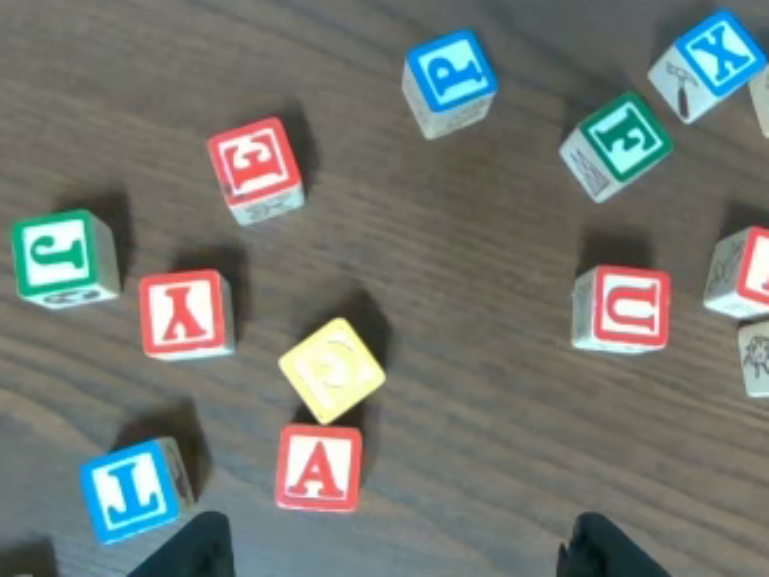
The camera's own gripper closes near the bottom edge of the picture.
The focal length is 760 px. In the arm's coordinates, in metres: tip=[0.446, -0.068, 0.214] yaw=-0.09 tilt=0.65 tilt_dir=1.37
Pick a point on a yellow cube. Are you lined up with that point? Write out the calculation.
Yellow cube: pixel (333, 370)
Going straight down, the gripper lands at: (348, 474)
Gap right in the image ~ -0.006 m
Gap up in the image ~ 0.039 m
Image right, in the arm's axes = (cos(yaw), sin(yaw)) = (cos(-0.09), sin(-0.09)) = (0.996, -0.090)
Image up, in the arm's axes = (-sin(yaw), cos(yaw)) = (0.090, 0.996)
Move = gap right * image right + gap up * image up = -0.006 * (0.996, -0.090) + 0.039 * (0.090, 0.996) = (-0.002, 0.039) m
New position = tip + move = (0.446, -0.068) + (-0.002, 0.039) = (0.444, -0.029) m
Distance to move = sqrt((-0.002)**2 + 0.039**2) = 0.039 m
Lined up (within 0.02 m)? 0.039 >= 0.02, so no
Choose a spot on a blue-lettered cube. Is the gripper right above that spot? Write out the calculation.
Blue-lettered cube: pixel (711, 61)
Going straight down, the gripper lands at: (348, 474)
Gap right in the image ~ 0.148 m
Gap up in the image ~ 0.168 m
Image right, in the arm's axes = (cos(yaw), sin(yaw)) = (cos(-0.09), sin(-0.09)) = (0.996, -0.090)
Image up, in the arm's axes = (-sin(yaw), cos(yaw)) = (0.090, 0.996)
Move = gap right * image right + gap up * image up = 0.148 * (0.996, -0.090) + 0.168 * (0.090, 0.996) = (0.163, 0.154) m
New position = tip + move = (0.446, -0.068) + (0.163, 0.154) = (0.609, 0.086) m
Distance to move = sqrt(0.163**2 + 0.154**2) = 0.224 m
Lined up (within 0.02 m)? 0.224 >= 0.02, so no
